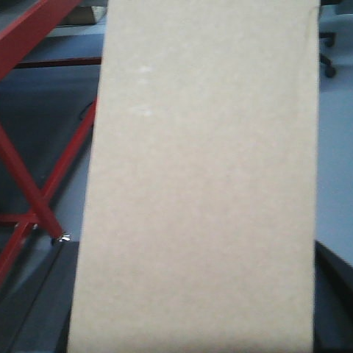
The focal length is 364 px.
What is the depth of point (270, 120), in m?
0.082
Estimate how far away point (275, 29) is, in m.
0.087
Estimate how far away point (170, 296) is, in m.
0.078
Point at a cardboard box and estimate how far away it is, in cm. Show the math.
Location: (202, 185)
Edge pixels: (88, 173), (316, 179)
Span in pixels = √((316 − 88)² + (179 − 173)²) = 228 px
Real span ≈ 5.0 cm
Distance = focal length × real span / span in pixels = 364 × 5.0 / 228 = 8.0 cm
